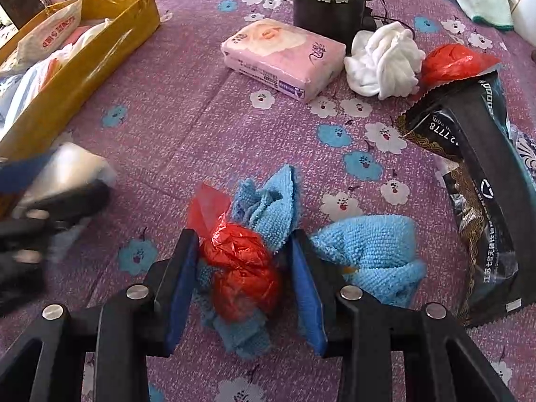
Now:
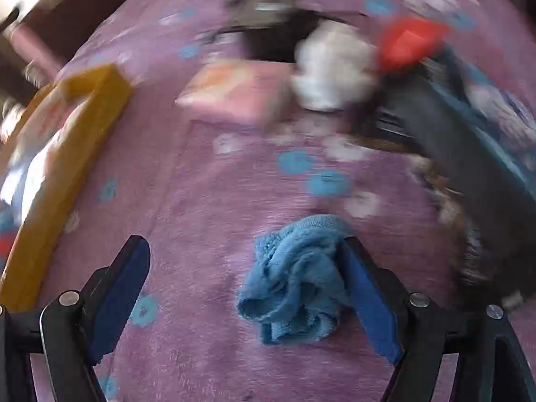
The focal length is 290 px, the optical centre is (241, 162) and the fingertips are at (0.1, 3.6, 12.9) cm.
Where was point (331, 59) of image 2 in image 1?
[396, 53]
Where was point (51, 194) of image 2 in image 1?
[46, 106]
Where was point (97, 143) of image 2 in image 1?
[109, 66]
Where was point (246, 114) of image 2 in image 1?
[296, 77]
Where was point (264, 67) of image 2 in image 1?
[320, 39]
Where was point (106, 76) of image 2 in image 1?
[140, 2]
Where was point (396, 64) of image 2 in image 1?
[455, 78]
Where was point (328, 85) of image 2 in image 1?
[386, 75]
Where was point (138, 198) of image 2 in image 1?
[151, 131]
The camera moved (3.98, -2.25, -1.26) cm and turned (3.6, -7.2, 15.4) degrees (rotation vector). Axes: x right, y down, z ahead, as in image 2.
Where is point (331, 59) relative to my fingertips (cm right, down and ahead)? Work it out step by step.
In image 1: (396, 53)
Lens distortion: too large to triangulate
Depth ≈ 15.4 cm
Right of the camera ≈ 5.2 cm
Down from the camera ≈ -6.0 cm
From the fingertips = (right, down, depth) − fingertips = (5.2, -6.0, 15.4) − (0.1, 3.6, 12.9) = (5.1, -9.6, 2.5) cm
If I closed now, would that point be between the fingertips? no
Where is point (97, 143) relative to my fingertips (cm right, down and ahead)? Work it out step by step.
In image 1: (109, 66)
Lens distortion: large, but it mostly cancels out here
With the camera's turn undone = (109, 66) rotated by (-3.6, 7.2, -15.4) degrees = (135, 121)
Shift in x = 135 − 97 = 38 px
Pixels from centre = 135 − 241 = -106 px
Depth = (focal length × move right − pixels from centre × move ahead) / shift = (290 × 3.98 − (-106) × (-1.26)) / 38 = (1154.2 − 133.56) / 38 = 1020.64 / 38 = 26.9 cm
Right of the camera ≈ -14.6 cm
Down from the camera ≈ -2.0 cm
From the fingertips = (right, down, depth) − fingertips = (-14.6, -2.0, 26.9) − (0.1, 3.6, 12.9) = (-14.7, -5.6, 14.0) cm
If I closed now, would that point be between the fingertips? no
